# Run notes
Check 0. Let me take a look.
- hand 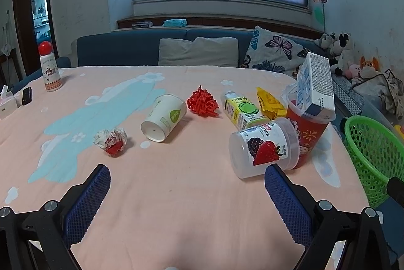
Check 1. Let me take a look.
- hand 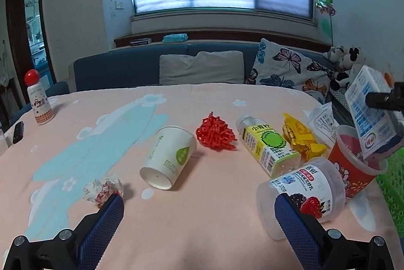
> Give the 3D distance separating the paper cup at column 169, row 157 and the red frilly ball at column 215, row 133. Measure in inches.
The distance is about 4.0 in.
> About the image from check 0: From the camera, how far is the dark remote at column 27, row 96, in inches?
The dark remote at column 27, row 96 sits about 21.6 in away.
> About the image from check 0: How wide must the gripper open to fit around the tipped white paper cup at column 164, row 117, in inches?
My estimate is 2.1 in.
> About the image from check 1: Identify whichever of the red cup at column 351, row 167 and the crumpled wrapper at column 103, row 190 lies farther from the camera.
Looks like the crumpled wrapper.
